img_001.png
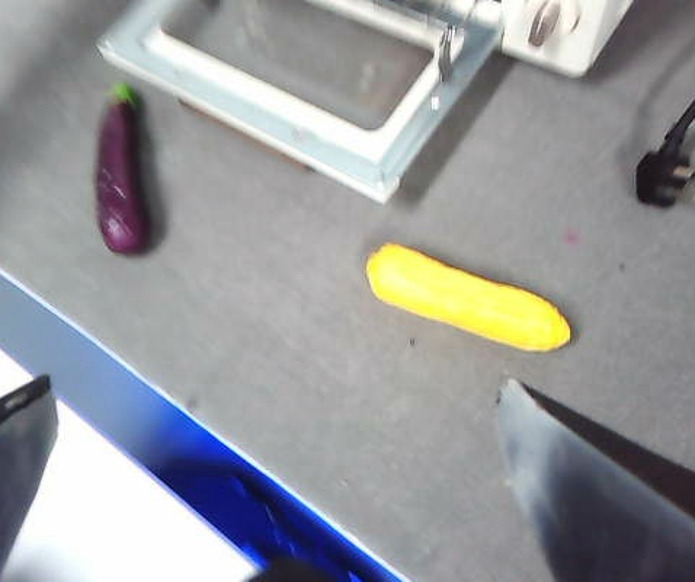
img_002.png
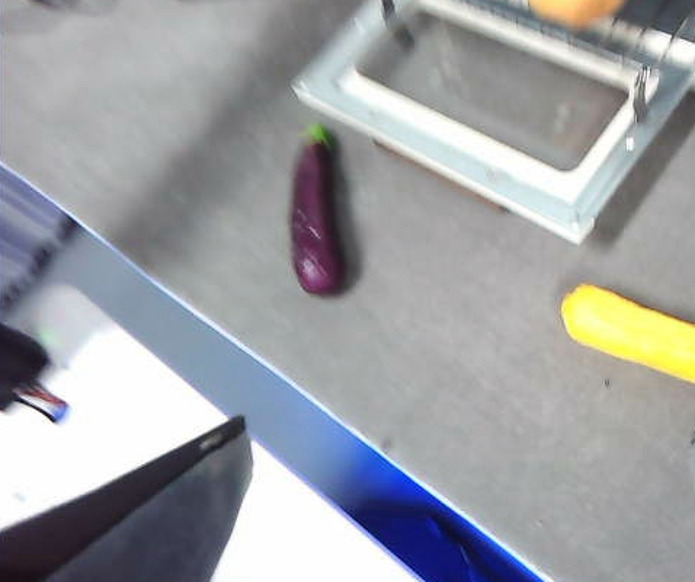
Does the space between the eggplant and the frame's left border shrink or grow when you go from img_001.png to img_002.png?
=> grow
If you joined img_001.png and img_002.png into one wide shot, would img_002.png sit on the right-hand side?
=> no
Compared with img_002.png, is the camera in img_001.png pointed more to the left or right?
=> right
